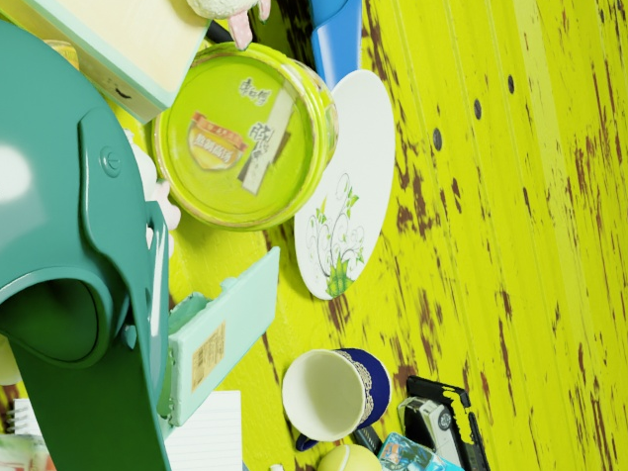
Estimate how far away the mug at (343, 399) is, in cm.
88.5
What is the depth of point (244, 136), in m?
0.686
